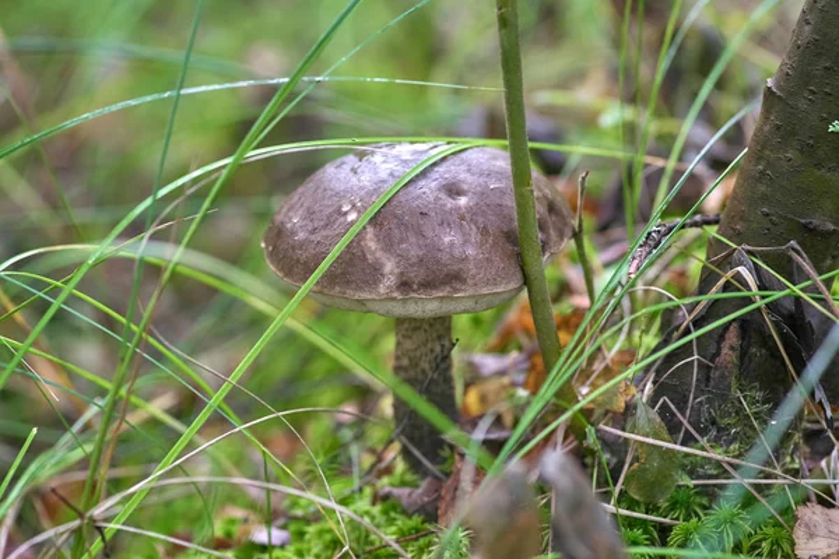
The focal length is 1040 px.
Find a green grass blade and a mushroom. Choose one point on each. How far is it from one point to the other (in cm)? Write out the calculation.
Green grass blade: pixel (280, 322), depth ≈ 29.9 cm
Mushroom: pixel (414, 256), depth ≈ 31.6 cm
Difference in the image plane ≈ 4.3 cm
Depth difference = 31.6 - 29.9 = 1.7 cm
Distance = sqrt(difference in the image plane^2 + depth difference^2) = sqrt(4.3^2 + 1.7^2) = 4.6 cm
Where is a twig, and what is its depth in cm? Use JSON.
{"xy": [662, 235], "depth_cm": 32.3}
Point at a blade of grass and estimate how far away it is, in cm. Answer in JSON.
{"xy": [611, 305], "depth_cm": 29.5}
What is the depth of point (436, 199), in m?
0.327
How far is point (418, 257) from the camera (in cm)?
31.6
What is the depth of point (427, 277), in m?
0.314
